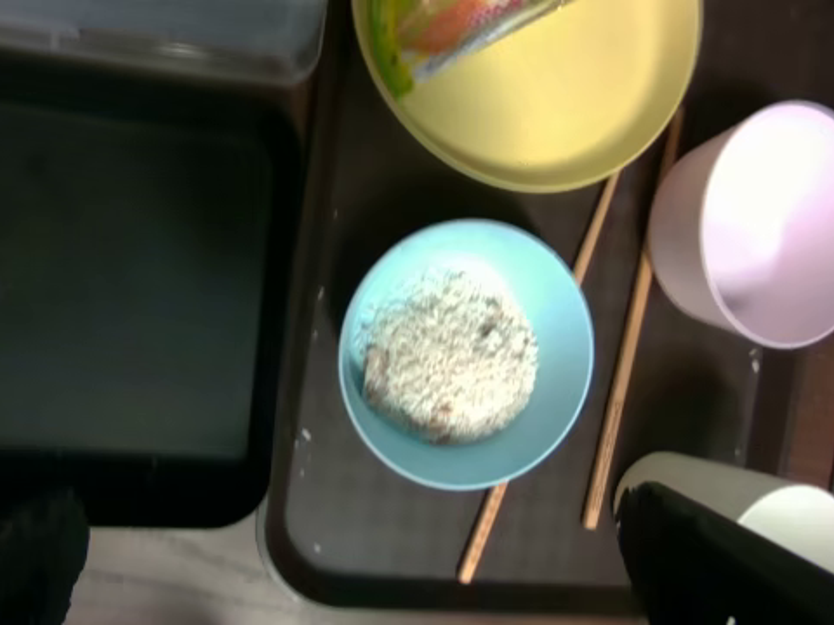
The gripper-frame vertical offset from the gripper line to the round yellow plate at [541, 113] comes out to four centimetres up.
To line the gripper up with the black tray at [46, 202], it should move fourteen centimetres to the left and one centimetre up.
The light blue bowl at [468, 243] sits nineteen centimetres from the gripper's fingertips.
